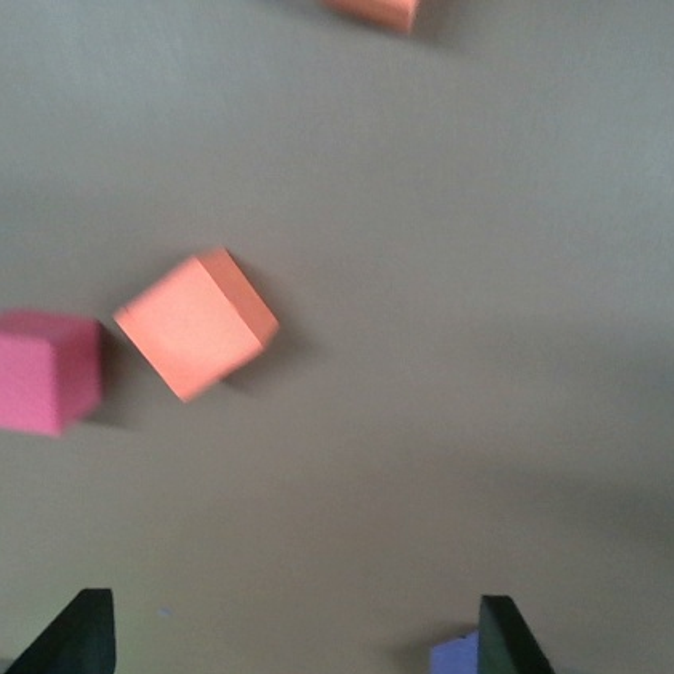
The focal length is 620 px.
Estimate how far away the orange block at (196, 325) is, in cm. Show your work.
True span ≈ 7.6 cm
Edge pixels: (150, 361), (251, 285)
Span in pixels = √((251 - 150)² + (361 - 285)²) = 126 px
Depth = focal length · true span / span in pixels = 620 · 7.6 / 126 = 37.4 cm
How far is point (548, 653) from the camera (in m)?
0.467
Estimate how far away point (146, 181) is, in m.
0.381
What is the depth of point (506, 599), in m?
0.145
